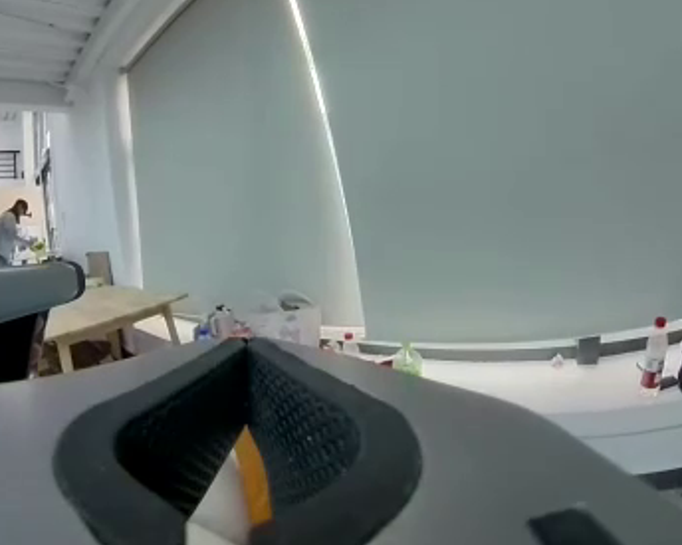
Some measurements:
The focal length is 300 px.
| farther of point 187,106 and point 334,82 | Point 187,106. |
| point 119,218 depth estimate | 6.2 feet. |
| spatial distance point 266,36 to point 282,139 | 1.8 feet. |
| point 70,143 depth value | 7.0 feet. |
